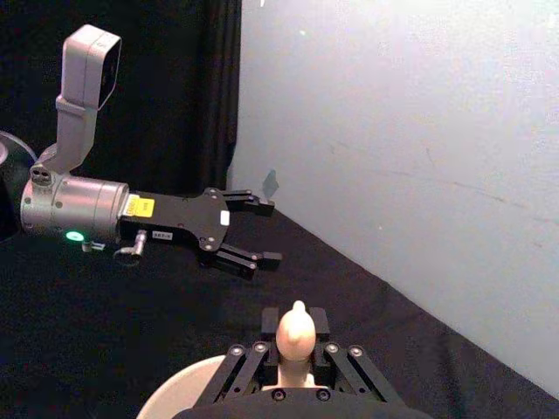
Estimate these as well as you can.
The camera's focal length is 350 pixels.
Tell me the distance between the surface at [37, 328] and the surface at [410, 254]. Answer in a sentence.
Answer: The real-world distance between the surface at [37, 328] and the surface at [410, 254] is approximately 46 cm.
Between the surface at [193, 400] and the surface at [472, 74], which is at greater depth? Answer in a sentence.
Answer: From the camera's viewpoint, the farther of the surface at [193, 400] and the surface at [472, 74] is the surface at [472, 74].
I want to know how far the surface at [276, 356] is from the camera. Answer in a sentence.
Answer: The camera is separated from the surface at [276, 356] by 13 cm.
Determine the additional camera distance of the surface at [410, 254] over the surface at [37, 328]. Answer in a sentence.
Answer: The distance from the camera to the surface at [410, 254] minus the distance to the surface at [37, 328] comes out to 15 cm.
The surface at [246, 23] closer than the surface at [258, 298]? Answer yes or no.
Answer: no
